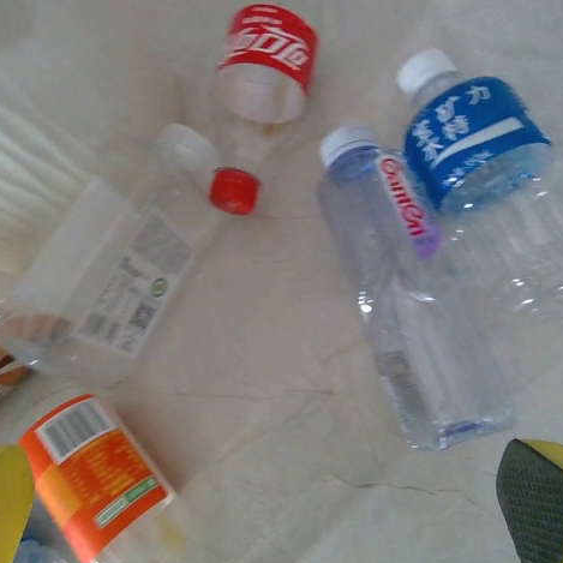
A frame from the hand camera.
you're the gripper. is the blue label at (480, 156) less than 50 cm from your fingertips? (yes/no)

Yes

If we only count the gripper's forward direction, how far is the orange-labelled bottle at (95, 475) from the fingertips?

108 mm

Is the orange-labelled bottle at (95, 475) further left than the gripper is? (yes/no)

Yes

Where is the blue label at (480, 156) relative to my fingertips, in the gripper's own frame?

104 mm to the right, 31 mm up and 162 mm forward

